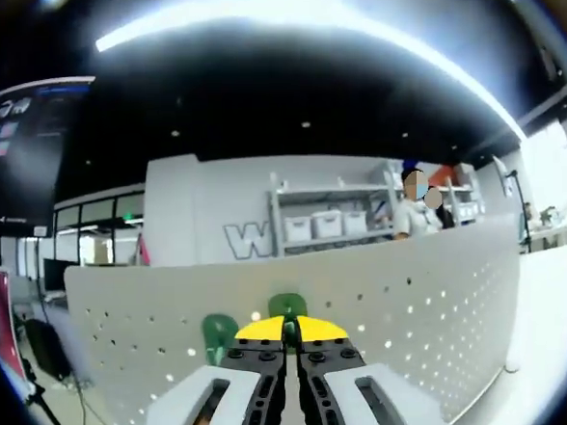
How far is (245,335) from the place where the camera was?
7.9 cm

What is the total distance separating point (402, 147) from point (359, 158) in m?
0.891

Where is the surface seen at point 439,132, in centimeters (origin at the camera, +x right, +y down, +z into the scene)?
(276.9, -147.8, 268.5)

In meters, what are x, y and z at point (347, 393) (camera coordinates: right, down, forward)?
(0.018, 0.052, 0.039)

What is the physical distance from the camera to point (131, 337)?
0.341ft

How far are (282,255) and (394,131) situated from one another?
2548 mm

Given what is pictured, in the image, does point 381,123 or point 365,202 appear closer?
point 381,123

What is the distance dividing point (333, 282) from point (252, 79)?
7.094 ft

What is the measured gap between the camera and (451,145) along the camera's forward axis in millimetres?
2980

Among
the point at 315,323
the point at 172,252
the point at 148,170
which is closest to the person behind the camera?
the point at 315,323

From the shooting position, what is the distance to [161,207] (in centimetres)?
234.6

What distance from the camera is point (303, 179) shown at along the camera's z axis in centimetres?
290.6

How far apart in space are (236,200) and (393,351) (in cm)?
266.1

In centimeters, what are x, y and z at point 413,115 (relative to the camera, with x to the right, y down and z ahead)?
(192.4, -148.7, 237.3)

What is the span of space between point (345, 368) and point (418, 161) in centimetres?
446.8

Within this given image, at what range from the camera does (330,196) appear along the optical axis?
8.238 feet

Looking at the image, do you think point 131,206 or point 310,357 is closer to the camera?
point 310,357

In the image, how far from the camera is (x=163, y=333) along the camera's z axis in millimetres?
110

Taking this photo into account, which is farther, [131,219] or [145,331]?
[131,219]

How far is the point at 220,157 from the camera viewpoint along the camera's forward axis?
283.0cm

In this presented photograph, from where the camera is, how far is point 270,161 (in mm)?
2898

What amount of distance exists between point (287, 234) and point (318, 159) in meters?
1.508

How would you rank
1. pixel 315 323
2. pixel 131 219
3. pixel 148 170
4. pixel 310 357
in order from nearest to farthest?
pixel 310 357 → pixel 315 323 → pixel 148 170 → pixel 131 219
